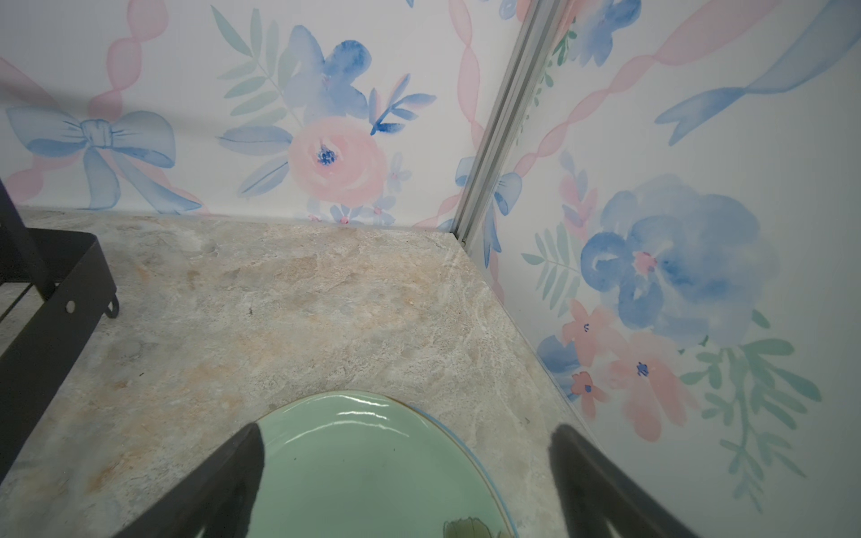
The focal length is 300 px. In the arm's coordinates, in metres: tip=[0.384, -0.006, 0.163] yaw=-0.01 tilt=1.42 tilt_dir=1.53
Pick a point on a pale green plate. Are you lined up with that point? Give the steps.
Pale green plate: at (363, 465)
Where the gripper would land if it went straight down: below the picture
Error right in the picture ≈ 0.002 m
Error up in the picture ≈ 0.052 m
Picture right, in the arm's axes = (cos(yaw), sin(yaw)) = (cos(-0.01), sin(-0.01)) = (1.000, -0.010)
Picture up, in the arm's axes = (-sin(yaw), cos(yaw)) = (0.010, 1.000)
Move = error right × picture right + error up × picture up = 0.002 × (1.000, -0.010) + 0.052 × (0.010, 1.000) = (0.003, 0.052) m
Target = tip + move = (0.384, -0.006) + (0.003, 0.052) = (0.387, 0.046) m
Distance to move = √(0.003² + 0.052²) = 0.052 m
Lined up (within 0.02 m)? 0.052 ≥ 0.02, so no
